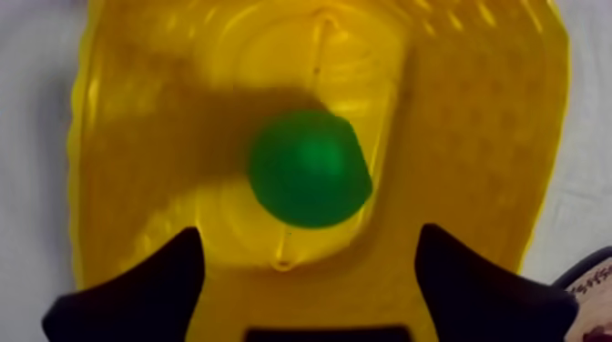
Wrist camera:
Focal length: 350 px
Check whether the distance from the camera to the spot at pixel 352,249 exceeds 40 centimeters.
No
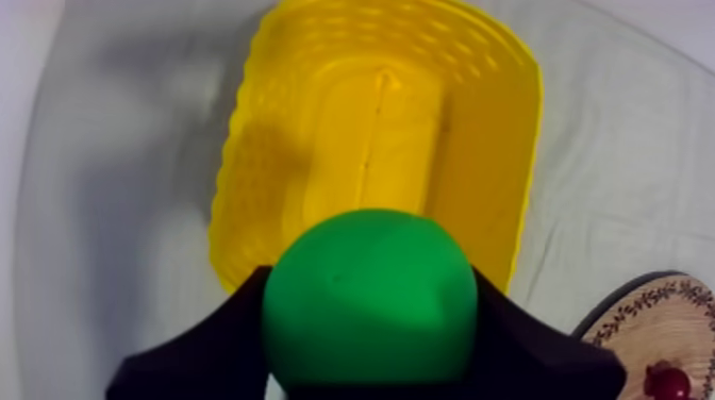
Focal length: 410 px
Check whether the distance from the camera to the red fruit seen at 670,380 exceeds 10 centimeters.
Yes
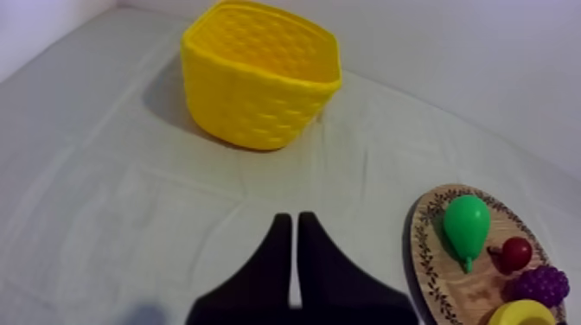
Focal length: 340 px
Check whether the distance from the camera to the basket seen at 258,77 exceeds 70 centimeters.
No
